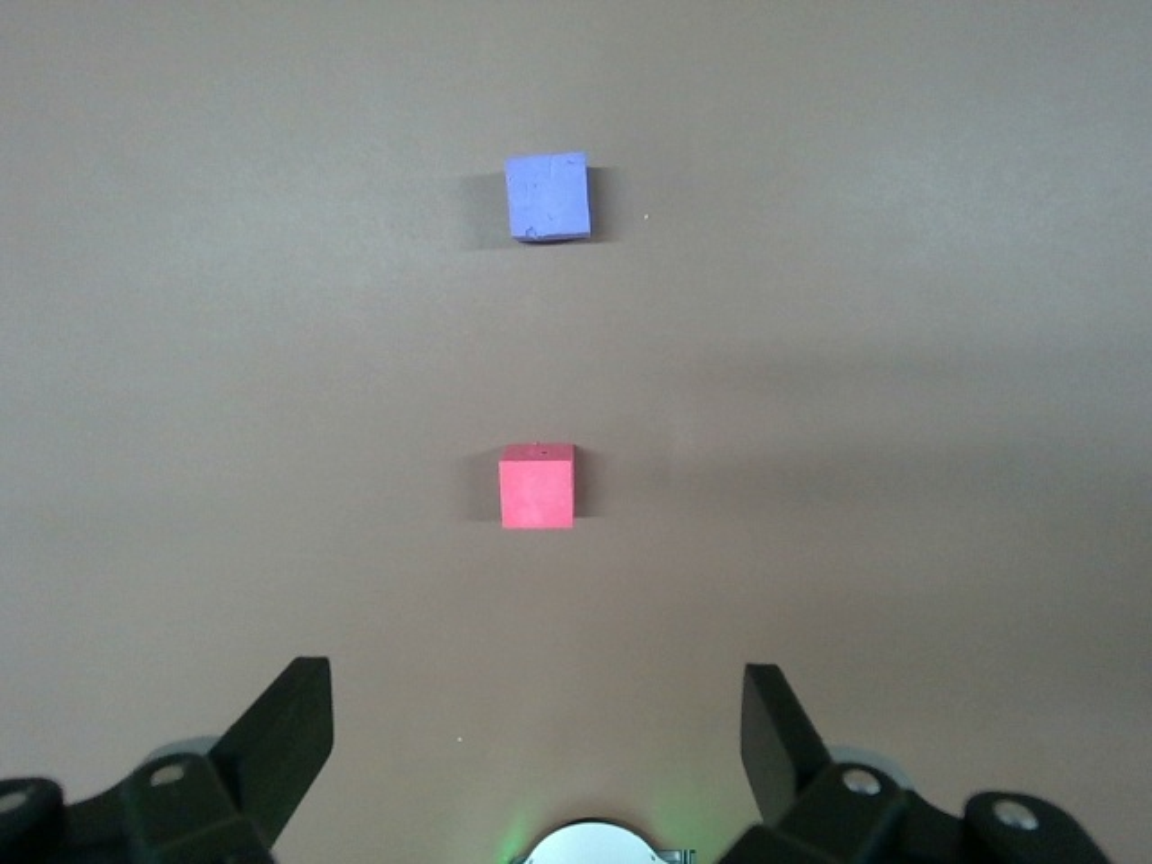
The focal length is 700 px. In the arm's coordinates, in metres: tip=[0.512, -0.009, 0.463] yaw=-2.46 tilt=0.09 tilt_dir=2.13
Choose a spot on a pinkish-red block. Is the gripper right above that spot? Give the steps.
Pinkish-red block: pixel (537, 472)
Spot straight below the gripper: (575, 417)
Offset right in the image ≈ -0.032 m
Offset up in the image ≈ -0.037 m
Image right, in the arm's axes = (cos(yaw), sin(yaw)) = (cos(-2.46), sin(-2.46)) = (-0.777, -0.630)
Image up, in the arm's axes = (-sin(yaw), cos(yaw)) = (0.630, -0.777)
Move = offset right × image right + offset up × image up = -0.032 × (-0.777, -0.630) + (-0.037) × (0.630, -0.777) = (0.002, 0.049) m
New position = tip + move = (0.512, -0.009) + (0.002, 0.049) = (0.514, 0.040) m
Distance to move = √(0.002² + 0.049²) = 0.049 m
Lined up (within 0.02 m)? 0.049 ≥ 0.02, so no
